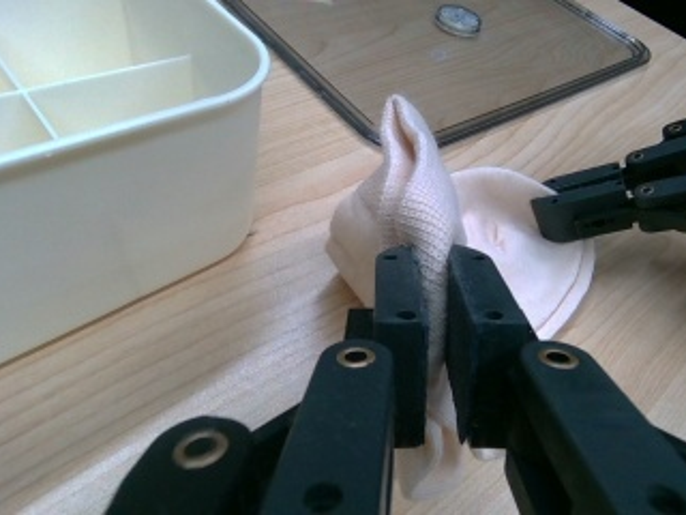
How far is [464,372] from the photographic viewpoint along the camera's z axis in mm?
81

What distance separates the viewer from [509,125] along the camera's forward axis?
0.28 m

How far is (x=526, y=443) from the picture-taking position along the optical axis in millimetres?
69

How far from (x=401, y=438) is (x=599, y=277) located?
175mm

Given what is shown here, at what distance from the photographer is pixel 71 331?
164 millimetres

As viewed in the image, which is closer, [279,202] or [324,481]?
[324,481]

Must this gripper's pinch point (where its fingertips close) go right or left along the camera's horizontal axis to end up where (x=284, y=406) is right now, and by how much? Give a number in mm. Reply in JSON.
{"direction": "left", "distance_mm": 39}

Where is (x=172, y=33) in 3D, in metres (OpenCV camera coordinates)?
(-0.067, -0.088, 0.189)

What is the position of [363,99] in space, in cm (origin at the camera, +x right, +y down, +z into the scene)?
(1.2, -9.1, 27.0)

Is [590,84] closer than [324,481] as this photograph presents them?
No

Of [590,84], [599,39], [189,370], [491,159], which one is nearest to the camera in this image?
[189,370]

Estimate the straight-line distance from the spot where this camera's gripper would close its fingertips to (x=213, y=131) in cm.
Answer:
7.3

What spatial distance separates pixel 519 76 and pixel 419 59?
0.07m

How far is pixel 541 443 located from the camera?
0.06 meters

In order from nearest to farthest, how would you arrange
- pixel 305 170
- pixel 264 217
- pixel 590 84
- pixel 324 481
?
pixel 324 481
pixel 264 217
pixel 305 170
pixel 590 84

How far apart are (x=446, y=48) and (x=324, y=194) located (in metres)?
0.18

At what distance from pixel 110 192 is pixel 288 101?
152 millimetres

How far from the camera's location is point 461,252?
101mm

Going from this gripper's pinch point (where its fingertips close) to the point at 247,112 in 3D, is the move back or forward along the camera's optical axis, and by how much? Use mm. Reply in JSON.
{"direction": "forward", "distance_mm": 26}

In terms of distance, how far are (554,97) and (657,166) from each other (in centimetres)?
13.1

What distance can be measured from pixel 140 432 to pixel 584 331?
172 mm

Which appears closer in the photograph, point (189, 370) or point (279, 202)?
point (189, 370)

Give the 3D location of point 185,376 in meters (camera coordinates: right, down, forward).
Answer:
(-0.052, 0.040, 0.159)

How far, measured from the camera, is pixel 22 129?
16.4 cm

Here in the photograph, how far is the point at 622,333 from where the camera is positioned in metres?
0.19

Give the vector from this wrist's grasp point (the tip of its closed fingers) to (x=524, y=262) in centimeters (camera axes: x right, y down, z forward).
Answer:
(6.1, -0.5, 8.9)

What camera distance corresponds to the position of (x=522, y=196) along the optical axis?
0.21m
